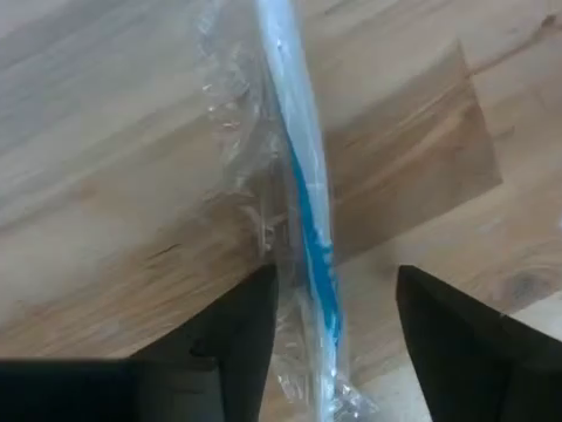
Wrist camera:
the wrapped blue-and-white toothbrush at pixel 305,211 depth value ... 4.1 inches
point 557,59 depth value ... 3.8 inches
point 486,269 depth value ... 4.5 inches
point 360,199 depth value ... 4.1 inches
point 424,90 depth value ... 3.8 inches
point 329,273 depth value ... 4.3 inches
